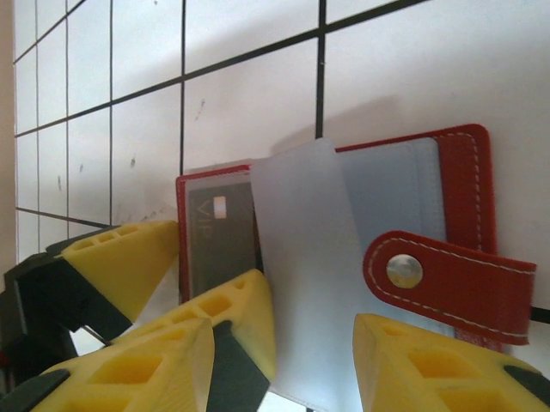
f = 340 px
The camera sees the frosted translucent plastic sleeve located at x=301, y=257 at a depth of 13.2 cm.
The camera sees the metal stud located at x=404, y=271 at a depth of 10.7 cm.
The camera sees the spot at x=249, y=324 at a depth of 11.7 cm.
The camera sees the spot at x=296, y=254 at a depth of 13.4 cm.
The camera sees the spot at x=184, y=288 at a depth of 20.2 cm.
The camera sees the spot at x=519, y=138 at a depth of 9.7 cm.
